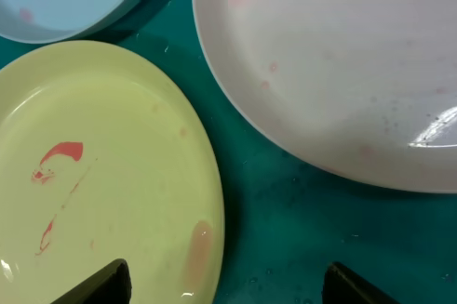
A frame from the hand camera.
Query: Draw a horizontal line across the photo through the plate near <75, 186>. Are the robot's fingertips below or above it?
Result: In the photo, the robot's fingertips are below the plate near <75, 186>.
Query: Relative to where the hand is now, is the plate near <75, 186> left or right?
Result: Left, that's it.
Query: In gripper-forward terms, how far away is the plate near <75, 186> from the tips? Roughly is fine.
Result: That'd be 8cm.
